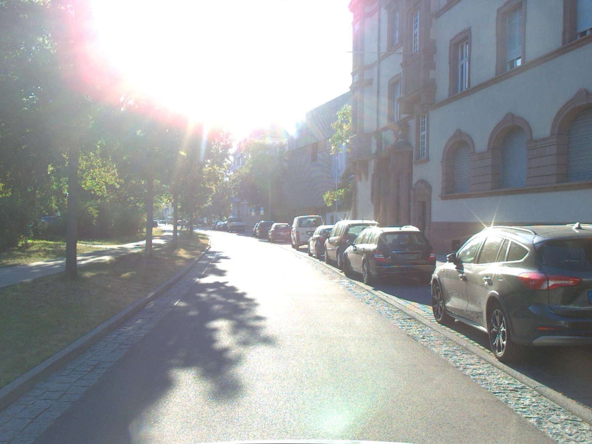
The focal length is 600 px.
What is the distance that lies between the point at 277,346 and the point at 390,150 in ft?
83.4

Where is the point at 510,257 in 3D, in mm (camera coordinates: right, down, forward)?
(2545, 406, 7170)

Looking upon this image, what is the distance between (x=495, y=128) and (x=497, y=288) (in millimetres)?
17355

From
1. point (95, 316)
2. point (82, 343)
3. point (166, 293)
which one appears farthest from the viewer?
point (166, 293)

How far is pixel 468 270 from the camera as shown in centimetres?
818

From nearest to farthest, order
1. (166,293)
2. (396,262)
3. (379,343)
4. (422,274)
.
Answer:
1. (379,343)
2. (166,293)
3. (396,262)
4. (422,274)

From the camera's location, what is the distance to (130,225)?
46.0 meters

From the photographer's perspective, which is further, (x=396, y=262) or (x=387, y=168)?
(x=387, y=168)

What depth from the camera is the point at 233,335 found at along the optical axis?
26.2 ft

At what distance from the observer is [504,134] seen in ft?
75.5

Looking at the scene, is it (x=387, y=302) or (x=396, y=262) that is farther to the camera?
(x=396, y=262)

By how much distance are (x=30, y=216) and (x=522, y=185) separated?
1802cm

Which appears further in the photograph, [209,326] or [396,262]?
[396,262]

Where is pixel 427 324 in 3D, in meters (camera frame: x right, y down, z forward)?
(2.11, 1.56, 9.62)

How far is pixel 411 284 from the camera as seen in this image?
50.5ft

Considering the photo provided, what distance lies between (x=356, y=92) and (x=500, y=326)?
107 ft

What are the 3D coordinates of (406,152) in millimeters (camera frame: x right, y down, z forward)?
(5737, -3459, 31167)

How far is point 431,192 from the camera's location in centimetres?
2866

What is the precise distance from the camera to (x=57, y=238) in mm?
30847

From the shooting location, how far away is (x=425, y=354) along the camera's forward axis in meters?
7.25

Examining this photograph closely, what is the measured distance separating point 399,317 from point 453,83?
741 inches

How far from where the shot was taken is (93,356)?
675 centimetres

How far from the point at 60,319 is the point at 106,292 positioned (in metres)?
2.91
